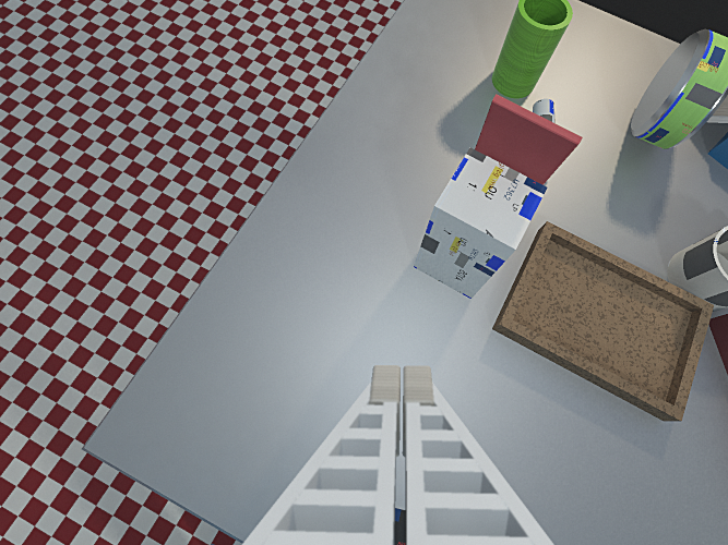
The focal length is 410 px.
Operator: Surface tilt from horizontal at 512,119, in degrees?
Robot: Around 79 degrees.
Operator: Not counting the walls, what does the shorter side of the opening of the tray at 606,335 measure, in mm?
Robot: Around 78 mm.
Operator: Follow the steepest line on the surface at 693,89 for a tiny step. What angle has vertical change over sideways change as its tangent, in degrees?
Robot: Around 48 degrees.
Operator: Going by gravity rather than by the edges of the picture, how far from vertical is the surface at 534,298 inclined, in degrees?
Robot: Around 90 degrees.
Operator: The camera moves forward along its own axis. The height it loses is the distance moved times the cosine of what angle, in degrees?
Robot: Around 20 degrees.
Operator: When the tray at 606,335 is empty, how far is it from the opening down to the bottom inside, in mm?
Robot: Around 10 mm.
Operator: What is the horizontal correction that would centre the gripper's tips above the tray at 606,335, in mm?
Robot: Around 178 mm.
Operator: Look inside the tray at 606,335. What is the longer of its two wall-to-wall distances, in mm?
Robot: Around 122 mm.
